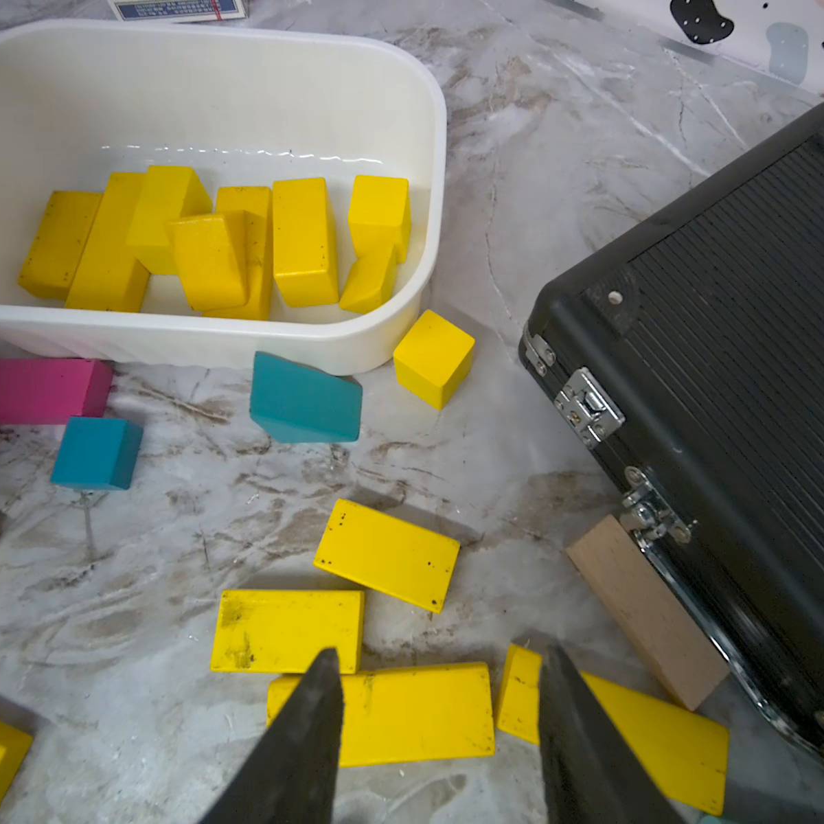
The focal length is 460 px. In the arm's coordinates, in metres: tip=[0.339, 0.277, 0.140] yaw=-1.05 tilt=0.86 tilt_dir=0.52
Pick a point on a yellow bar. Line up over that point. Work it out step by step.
Yellow bar: pixel (420, 714)
Going straight down, the gripper lands at: (444, 644)
Offset right in the image ≈ -0.009 m
Offset up in the image ≈ -0.024 m
Image right, in the arm's axes = (cos(yaw), sin(yaw)) = (cos(-1.05), sin(-1.05)) = (0.498, -0.867)
Image up, in the arm's axes = (-sin(yaw), cos(yaw)) = (0.867, 0.498)
Move = offset right * image right + offset up * image up = -0.009 * (0.498, -0.867) + (-0.024) * (0.867, 0.498) = (-0.025, -0.004) m
Goal = tip + move = (0.339, 0.277) + (-0.025, -0.004) = (0.314, 0.273) m
Length of the move = sqrt((-0.025)^2 + (-0.004)^2) = 0.025 m
Lined up before moving (within 0.02 m)? 0.025 >= 0.02, so no
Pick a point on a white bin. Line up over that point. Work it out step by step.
White bin: pixel (191, 42)
Going straight down, the gripper lands at: (444, 644)
Offset right in the image ≈ -0.133 m
Offset up in the image ≈ 0.267 m
Image right, in the arm's axes = (cos(yaw), sin(yaw)) = (cos(-1.05), sin(-1.05)) = (0.498, -0.867)
Image up, in the arm's axes = (-sin(yaw), cos(yaw)) = (0.867, 0.498)
Move = offset right * image right + offset up * image up = -0.133 * (0.498, -0.867) + 0.267 * (0.867, 0.498) = (0.165, 0.248) m
Goal = tip + move = (0.339, 0.277) + (0.165, 0.248) = (0.504, 0.525) m
Length of the move = sqrt(0.165^2 + 0.248^2) = 0.298 m
Lined up before moving (within 0.02 m)? 0.298 >= 0.02, so no
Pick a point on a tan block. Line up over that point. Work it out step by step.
Tan block: pixel (640, 605)
Going straight down, the gripper lands at: (444, 644)
Offset right in the image ≈ 0.086 m
Offset up in the image ≈ 0.015 m
Image right, in the arm's axes = (cos(yaw), sin(yaw)) = (cos(-1.05), sin(-1.05)) = (0.498, -0.867)
Image up, in the arm's axes = (-sin(yaw), cos(yaw)) = (0.867, 0.498)
Move = offset right * image right + offset up * image up = 0.086 * (0.498, -0.867) + 0.015 * (0.867, 0.498) = (0.056, -0.067) m
Goal = tip + move = (0.339, 0.277) + (0.056, -0.067) = (0.395, 0.210) m
Length of the move = sqrt(0.056^2 + (-0.067)^2) = 0.087 m
Lined up before moving (within 0.02 m)? 0.087 >= 0.02, so no
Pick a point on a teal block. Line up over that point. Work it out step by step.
Teal block: pixel (305, 395)
Going straight down, the gripper lands at: (444, 644)
Offset right in the image ≈ -0.066 m
Offset up in the image ≈ 0.100 m
Image right, in the arm's axes = (cos(yaw), sin(yaw)) = (cos(-1.05), sin(-1.05)) = (0.498, -0.867)
Image up, in the arm's axes = (-sin(yaw), cos(yaw)) = (0.867, 0.498)
Move = offset right * image right + offset up * image up = -0.066 * (0.498, -0.867) + 0.100 * (0.867, 0.498) = (0.054, 0.107) m
Goal = tip + move = (0.339, 0.277) + (0.054, 0.107) = (0.393, 0.384) m
Length of the move = sqrt(0.054^2 + 0.107^2) = 0.120 m
Lined up before moving (within 0.02 m)? 0.120 >= 0.02, so no
